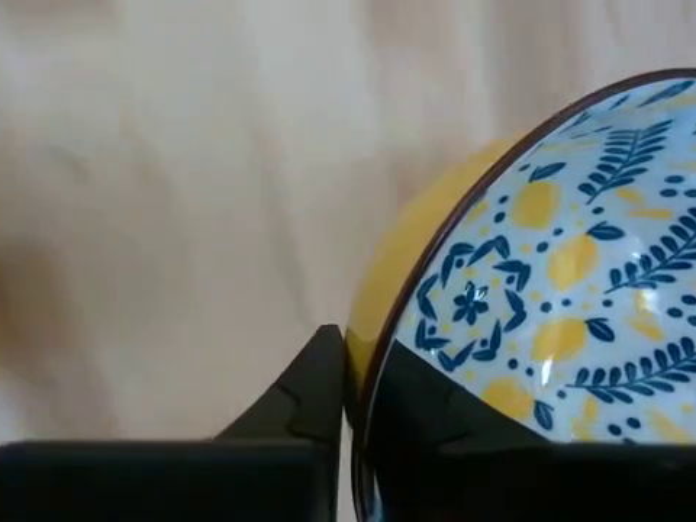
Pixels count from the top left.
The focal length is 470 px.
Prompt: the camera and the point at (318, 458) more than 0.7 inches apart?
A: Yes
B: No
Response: A

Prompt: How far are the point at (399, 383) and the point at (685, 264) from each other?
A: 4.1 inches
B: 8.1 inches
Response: A

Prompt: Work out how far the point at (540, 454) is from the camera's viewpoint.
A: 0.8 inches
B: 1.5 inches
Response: B

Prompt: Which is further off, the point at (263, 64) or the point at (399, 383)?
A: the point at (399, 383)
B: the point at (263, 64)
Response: B

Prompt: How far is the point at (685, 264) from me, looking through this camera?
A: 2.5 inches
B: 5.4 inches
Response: B

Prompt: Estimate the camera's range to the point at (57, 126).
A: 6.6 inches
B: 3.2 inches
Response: A

